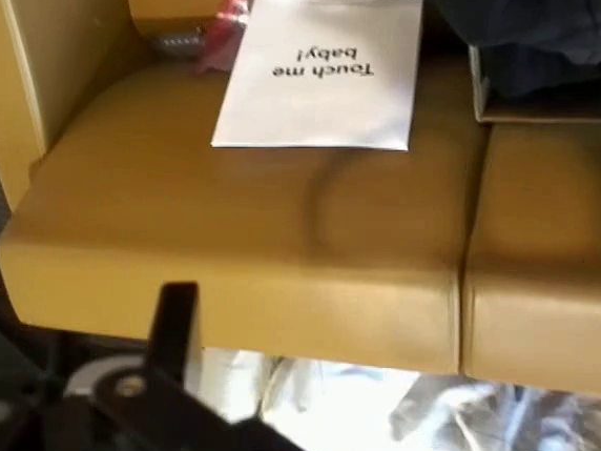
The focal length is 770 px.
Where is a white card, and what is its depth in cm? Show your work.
Pixel: (328, 57)
Endpoints: (235, 66), (416, 69)
Size in pixels = sqrt((416 - 235)^2 + (69 - 66)^2) = 181 px
Physical size ≈ 23.2 cm
Distance = focal length * physical size / size in pixels = 770 * 23.2 / 181 = 98.7 cm
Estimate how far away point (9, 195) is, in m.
1.14
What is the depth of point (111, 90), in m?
1.14
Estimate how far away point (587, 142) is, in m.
0.82
